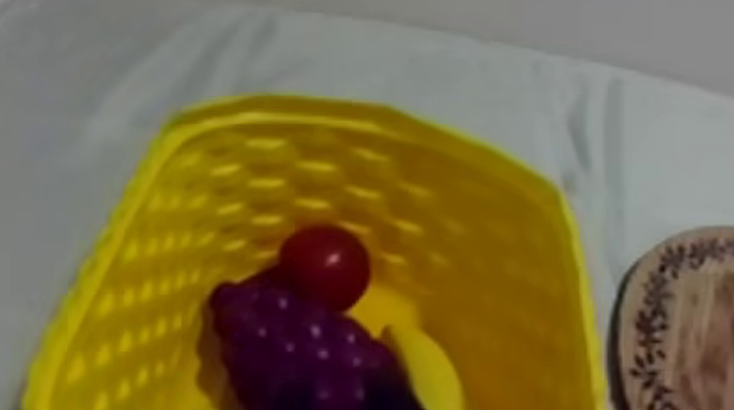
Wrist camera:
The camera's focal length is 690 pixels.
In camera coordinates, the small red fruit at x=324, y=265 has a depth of 34cm.
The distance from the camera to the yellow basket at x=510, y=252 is 33cm.
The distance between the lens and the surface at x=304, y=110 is 34cm.
